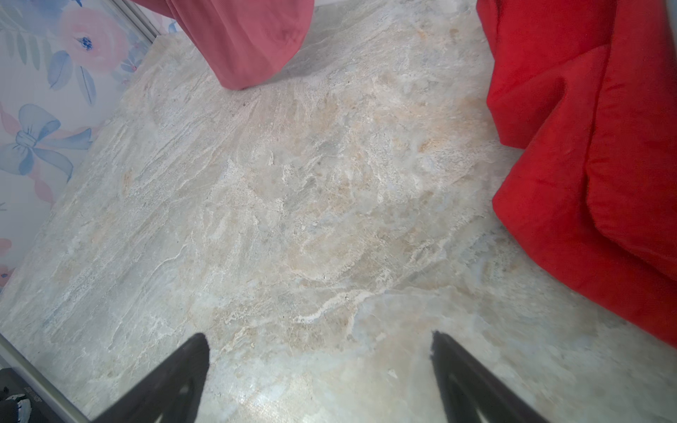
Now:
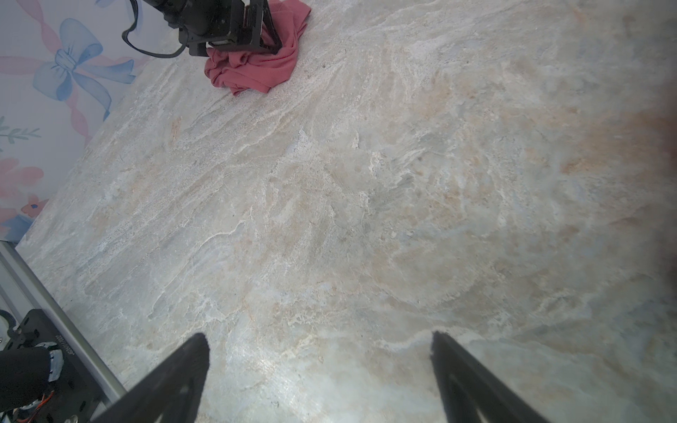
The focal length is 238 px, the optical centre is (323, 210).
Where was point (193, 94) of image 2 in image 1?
[141, 147]
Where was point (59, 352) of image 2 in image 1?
[27, 401]
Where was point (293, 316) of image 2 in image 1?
[229, 315]
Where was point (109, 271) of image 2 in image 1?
[72, 317]
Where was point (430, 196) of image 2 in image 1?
[328, 190]
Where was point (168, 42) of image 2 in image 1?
[120, 107]
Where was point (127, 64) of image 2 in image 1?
[85, 133]
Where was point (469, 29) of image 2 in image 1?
[348, 57]
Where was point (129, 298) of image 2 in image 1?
[91, 335]
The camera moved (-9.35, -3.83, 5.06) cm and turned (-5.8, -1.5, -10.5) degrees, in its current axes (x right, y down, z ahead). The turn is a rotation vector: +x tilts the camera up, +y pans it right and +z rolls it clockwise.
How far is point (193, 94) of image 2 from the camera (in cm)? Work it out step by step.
Same point in image 1: (141, 147)
Lens distortion: small, but non-square pixels can throw off triangulation
Depth by eye ~ 42.2 cm
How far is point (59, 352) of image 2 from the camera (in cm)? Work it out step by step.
Same point in image 1: (27, 401)
Lens distortion: small, but non-square pixels can throw off triangulation
Depth by eye ~ 31.1 cm
